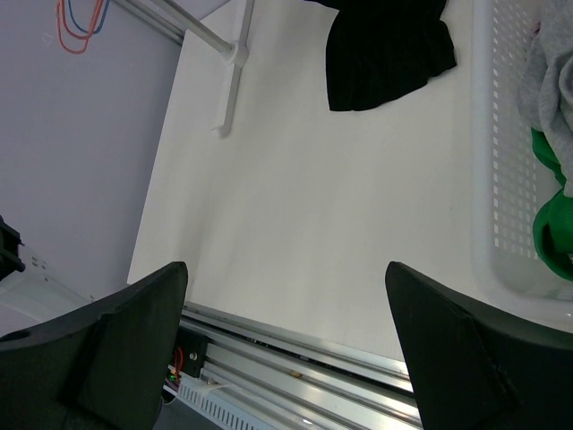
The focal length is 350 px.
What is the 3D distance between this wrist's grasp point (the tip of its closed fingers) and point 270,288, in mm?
399

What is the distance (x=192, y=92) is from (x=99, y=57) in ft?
0.783

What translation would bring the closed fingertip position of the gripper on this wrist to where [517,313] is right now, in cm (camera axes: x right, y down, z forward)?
(15.8, 4.5, 8.9)

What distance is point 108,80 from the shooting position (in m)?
0.864

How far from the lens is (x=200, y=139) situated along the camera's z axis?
77.7 cm

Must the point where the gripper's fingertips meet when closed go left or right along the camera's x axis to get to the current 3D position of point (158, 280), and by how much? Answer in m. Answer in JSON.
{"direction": "left", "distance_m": 0.042}

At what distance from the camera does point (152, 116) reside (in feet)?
3.124

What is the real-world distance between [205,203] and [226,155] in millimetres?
106

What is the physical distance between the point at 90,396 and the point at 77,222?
0.872 metres

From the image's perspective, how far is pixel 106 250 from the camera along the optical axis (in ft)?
2.849

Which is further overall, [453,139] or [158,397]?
[453,139]

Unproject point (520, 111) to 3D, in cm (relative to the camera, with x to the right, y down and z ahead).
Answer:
(20.3, -9.5, 30.5)

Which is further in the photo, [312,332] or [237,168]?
[237,168]

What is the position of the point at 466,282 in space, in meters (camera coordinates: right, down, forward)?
(0.181, 0.066, 0.359)

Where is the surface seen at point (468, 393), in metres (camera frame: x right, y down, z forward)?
(0.042, 0.041, 0.081)

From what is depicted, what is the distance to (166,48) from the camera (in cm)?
97.8

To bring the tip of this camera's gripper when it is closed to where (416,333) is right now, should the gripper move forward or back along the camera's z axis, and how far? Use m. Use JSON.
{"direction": "back", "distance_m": 0.035}

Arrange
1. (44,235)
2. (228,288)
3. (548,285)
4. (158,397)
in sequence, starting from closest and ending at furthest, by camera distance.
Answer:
(158,397), (548,285), (228,288), (44,235)

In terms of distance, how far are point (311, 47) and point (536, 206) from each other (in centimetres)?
44.8

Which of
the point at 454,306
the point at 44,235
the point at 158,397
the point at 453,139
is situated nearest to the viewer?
the point at 454,306

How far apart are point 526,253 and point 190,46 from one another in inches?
36.60

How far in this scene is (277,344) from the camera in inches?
20.01

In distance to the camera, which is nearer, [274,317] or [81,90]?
[274,317]

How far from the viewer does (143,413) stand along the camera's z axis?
0.103 m

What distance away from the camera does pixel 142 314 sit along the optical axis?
0.103 meters

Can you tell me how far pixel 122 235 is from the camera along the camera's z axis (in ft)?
2.939

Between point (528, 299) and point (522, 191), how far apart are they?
0.337ft
